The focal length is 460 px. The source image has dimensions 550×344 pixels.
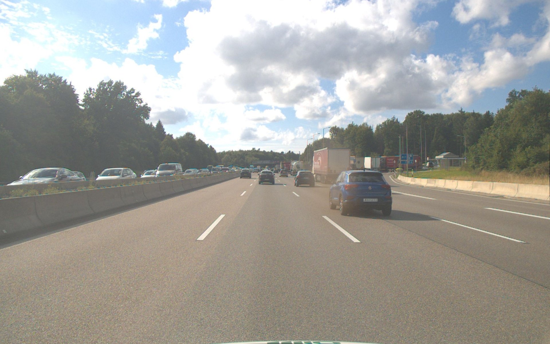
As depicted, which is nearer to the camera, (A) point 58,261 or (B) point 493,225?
(A) point 58,261

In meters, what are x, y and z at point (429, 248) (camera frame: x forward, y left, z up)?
(9.44, -3.07, -1.53)

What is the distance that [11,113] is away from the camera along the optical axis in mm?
78978

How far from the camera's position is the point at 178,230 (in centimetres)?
1186

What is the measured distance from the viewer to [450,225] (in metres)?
13.3

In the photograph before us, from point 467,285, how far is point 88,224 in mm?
10404

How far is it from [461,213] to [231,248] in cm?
1107

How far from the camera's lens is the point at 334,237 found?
35.5 ft

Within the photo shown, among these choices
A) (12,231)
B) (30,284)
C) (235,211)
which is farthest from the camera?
(235,211)

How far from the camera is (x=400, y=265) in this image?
760 cm

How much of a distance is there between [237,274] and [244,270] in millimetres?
297

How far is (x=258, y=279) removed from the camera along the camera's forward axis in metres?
6.60

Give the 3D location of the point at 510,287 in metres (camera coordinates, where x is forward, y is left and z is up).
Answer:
(6.23, -3.10, -1.51)

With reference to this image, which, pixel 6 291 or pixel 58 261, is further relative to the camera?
pixel 58 261

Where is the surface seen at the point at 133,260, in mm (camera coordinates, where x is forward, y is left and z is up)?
(7903, 2489, -1488)

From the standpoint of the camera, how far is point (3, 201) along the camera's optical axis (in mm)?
10408

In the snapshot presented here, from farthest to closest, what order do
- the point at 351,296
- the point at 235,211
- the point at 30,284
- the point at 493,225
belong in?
the point at 235,211 > the point at 493,225 > the point at 30,284 > the point at 351,296

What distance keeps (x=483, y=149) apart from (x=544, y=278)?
7481 cm

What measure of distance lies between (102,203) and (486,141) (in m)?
73.1

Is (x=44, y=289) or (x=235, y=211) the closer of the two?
(x=44, y=289)

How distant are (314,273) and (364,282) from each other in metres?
0.87

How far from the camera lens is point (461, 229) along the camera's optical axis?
12435 mm

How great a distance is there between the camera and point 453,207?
1946 cm
